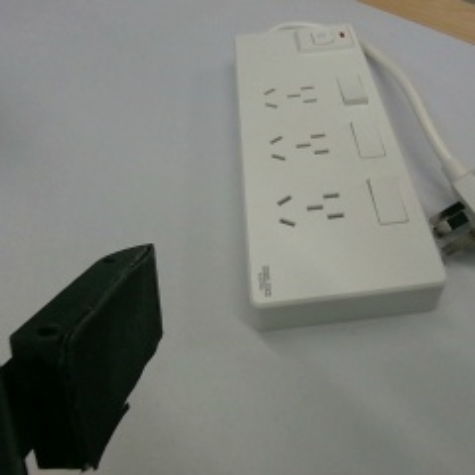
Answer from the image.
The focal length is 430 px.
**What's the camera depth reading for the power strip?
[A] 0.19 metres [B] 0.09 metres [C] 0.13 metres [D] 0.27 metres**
A

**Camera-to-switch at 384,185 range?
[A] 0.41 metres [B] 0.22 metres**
B

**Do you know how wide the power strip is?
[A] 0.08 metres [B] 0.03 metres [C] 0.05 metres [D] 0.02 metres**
A

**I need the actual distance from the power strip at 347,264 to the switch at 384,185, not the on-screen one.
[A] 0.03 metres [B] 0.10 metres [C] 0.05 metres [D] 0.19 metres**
C

